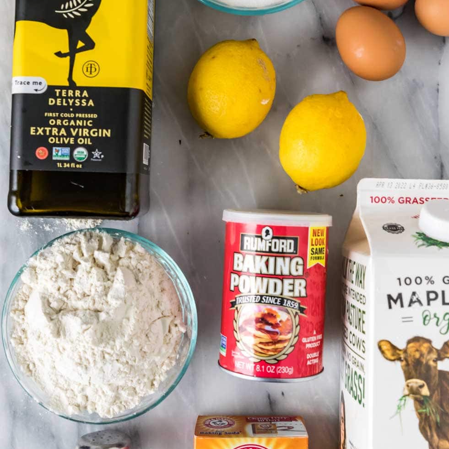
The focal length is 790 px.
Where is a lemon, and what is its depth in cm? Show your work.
Pixel: (322, 141)
Edges: (302, 191), (342, 92)
Apparent span = √((342 - 302)² + (191 - 92)²) = 107 px
Physical span ≈ 6.7 cm
Distance from the camera = focal length × physical span / apparent span = 790 × 6.7 / 107 = 49.5 cm
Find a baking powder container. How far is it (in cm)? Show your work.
Pixel: (273, 294)
Edges: (270, 379), (277, 211)
Apparent span = √((277 - 270)² + (379 - 211)²) = 168 px
Physical span ≈ 10.5 cm
Distance from the camera = focal length × physical span / apparent span = 790 × 10.5 / 168 = 49.4 cm
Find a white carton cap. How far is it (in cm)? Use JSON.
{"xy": [447, 221], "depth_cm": 46.3}
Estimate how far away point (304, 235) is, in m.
0.488
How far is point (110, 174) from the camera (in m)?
0.487
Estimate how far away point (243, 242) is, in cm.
49.1
